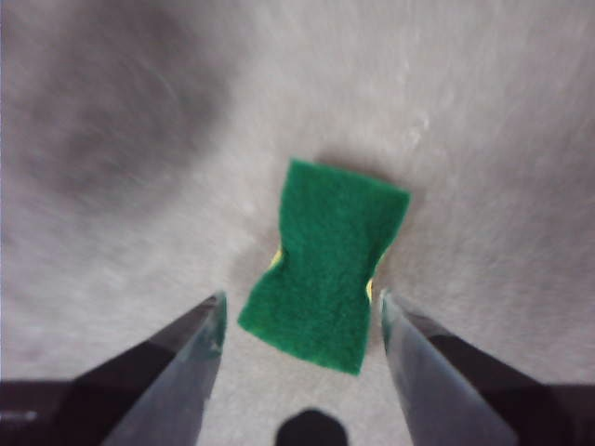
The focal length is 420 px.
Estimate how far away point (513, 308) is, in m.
0.235
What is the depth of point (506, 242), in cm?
24.1
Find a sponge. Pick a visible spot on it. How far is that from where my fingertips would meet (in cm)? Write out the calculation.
Where the fingertips would meet: pixel (304, 302), depth: about 13.4 cm
Sponge: pixel (341, 216), depth: about 22.1 cm
Ahead = object depth - fingertip depth = 22.1 - 13.4 = 8.7 cm
Right of the fingertips: about 2.0 cm
Down from the fingertips: about -2.9 cm
Distance = sqrt(ahead^2 + right^2 + down^2) = sqrt(8.7^2 + 2.0^2 + (-2.9)^2) = 9.4 cm
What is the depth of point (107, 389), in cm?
6.8
